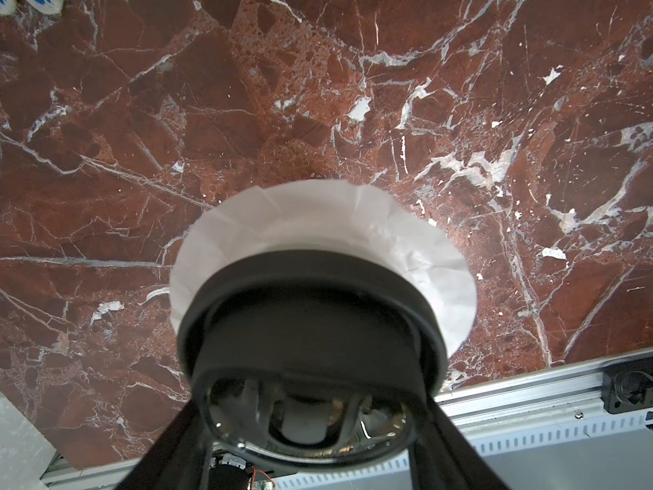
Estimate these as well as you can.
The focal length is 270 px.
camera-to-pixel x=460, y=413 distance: 382 mm.
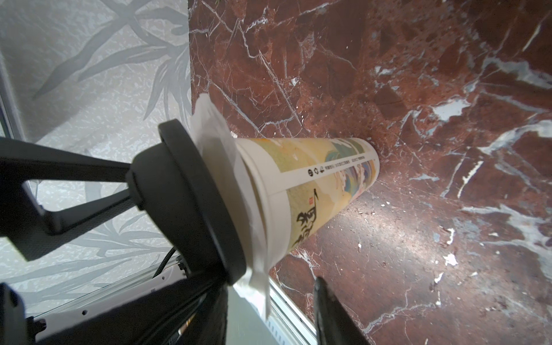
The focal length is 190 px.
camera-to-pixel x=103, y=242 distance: 582 mm.
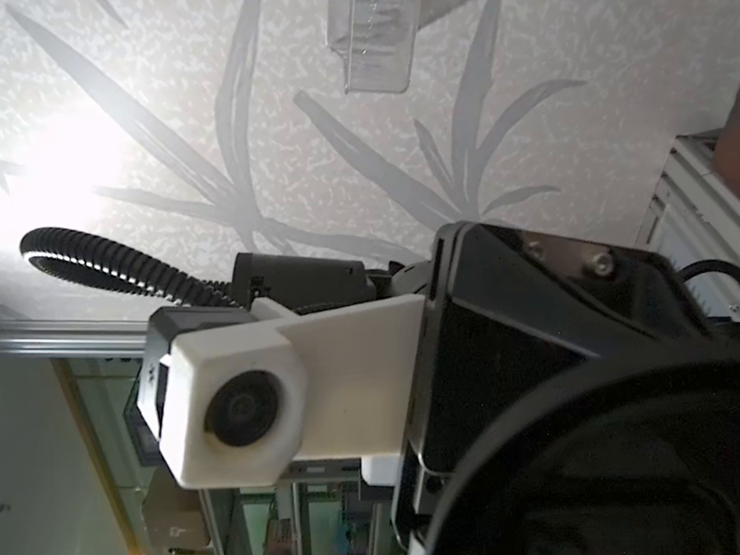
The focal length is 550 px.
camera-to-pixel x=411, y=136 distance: 628 mm.
